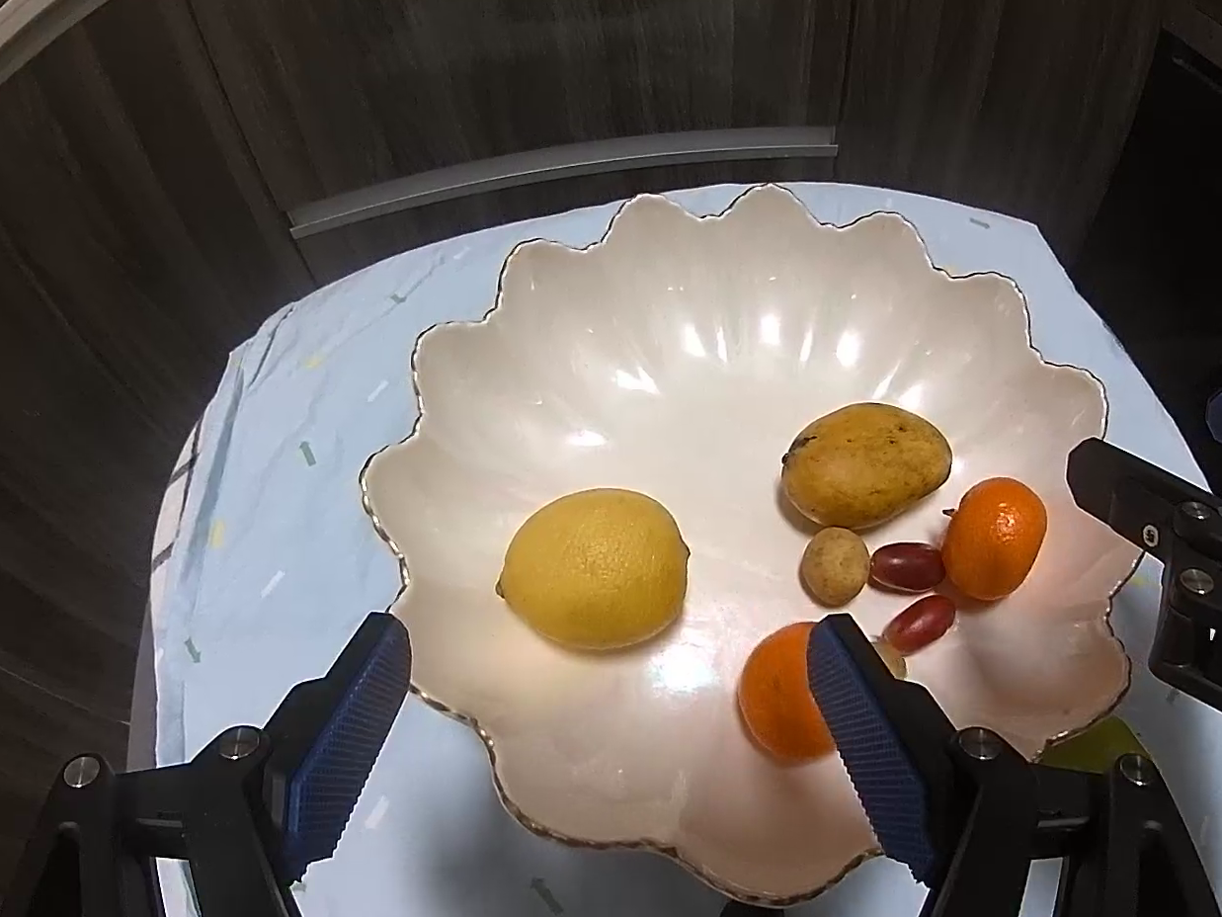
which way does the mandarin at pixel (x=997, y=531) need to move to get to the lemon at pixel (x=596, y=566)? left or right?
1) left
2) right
1
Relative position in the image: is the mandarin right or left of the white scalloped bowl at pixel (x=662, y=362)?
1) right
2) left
1
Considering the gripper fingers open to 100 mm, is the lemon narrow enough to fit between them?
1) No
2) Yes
2
